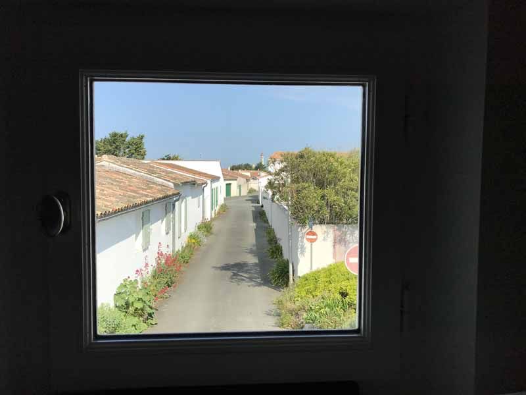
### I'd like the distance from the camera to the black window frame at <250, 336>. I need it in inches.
25.3

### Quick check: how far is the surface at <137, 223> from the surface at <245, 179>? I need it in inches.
7.0

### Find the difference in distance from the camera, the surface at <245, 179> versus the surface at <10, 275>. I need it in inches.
4.4

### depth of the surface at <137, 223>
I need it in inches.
26.2

